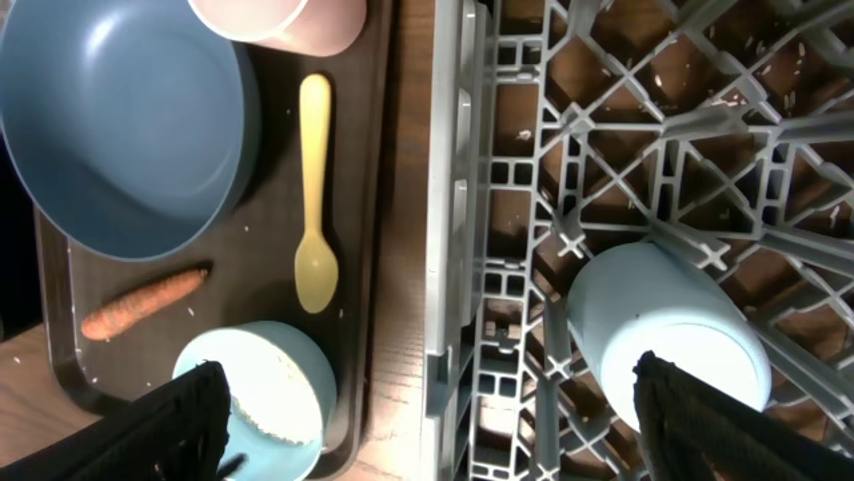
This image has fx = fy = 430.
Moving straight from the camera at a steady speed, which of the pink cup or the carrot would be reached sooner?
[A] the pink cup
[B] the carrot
[A]
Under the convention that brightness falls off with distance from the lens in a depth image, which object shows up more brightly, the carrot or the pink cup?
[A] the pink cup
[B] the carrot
[A]
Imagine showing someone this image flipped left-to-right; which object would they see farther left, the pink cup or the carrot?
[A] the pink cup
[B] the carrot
[A]
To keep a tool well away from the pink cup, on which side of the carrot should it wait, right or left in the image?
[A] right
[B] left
[B]
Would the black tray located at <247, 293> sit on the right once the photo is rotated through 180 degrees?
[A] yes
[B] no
[A]
